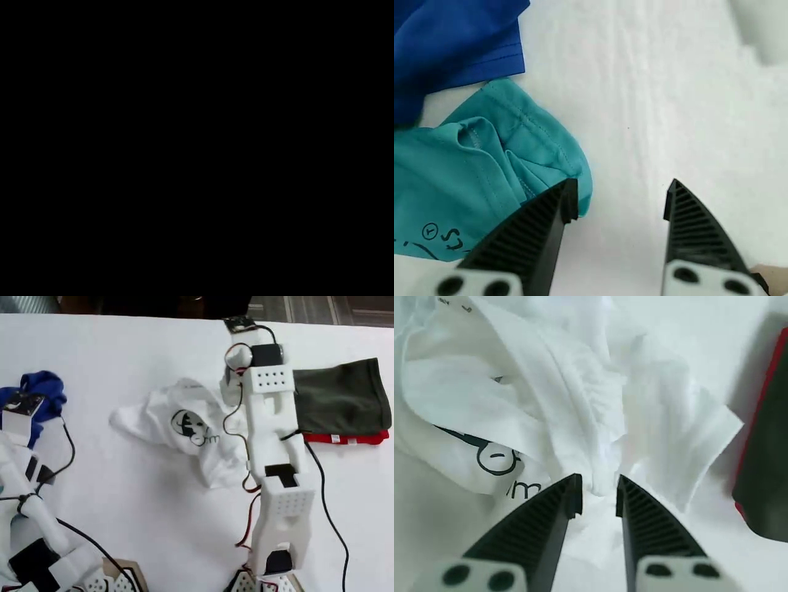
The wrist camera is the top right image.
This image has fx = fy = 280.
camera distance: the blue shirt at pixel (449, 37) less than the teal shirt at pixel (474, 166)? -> yep
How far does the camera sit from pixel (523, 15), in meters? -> 0.169m
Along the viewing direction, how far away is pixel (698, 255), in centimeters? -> 8.3cm
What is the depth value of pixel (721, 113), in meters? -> 0.173m
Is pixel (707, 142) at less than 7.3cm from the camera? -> nope
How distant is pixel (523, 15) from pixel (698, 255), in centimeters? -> 15.9cm
